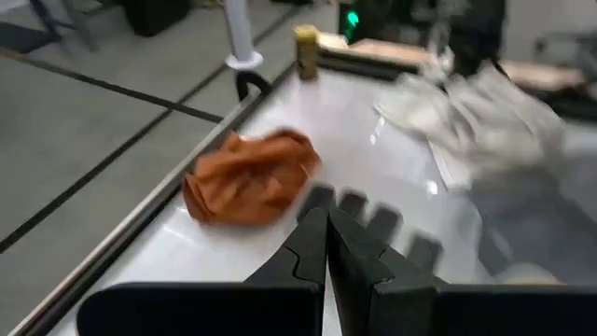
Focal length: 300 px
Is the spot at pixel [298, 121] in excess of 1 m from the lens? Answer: No
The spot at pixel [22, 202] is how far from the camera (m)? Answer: That's 1.669 m.
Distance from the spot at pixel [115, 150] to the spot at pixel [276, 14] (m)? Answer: Close to 2.231 m.
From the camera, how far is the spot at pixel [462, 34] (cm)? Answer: Depth: 52.8 cm.
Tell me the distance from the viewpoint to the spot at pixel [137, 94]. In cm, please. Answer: It's roughly 236.2 cm from the lens.
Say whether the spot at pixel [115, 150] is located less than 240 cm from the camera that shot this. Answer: Yes
